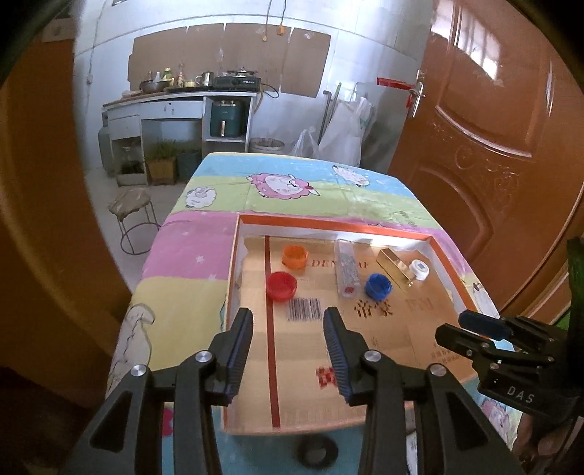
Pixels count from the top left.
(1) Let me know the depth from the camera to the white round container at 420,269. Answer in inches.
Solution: Around 10.7 in.
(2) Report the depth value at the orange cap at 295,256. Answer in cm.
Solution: Looks like 26.2 cm.
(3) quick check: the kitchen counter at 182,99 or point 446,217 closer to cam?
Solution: Point 446,217 is closer to the camera.
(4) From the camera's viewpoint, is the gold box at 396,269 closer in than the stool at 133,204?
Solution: yes
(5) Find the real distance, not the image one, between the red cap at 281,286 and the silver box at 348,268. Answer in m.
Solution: My estimate is 0.076 m.
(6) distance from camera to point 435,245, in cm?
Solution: Close to 30.3 cm.
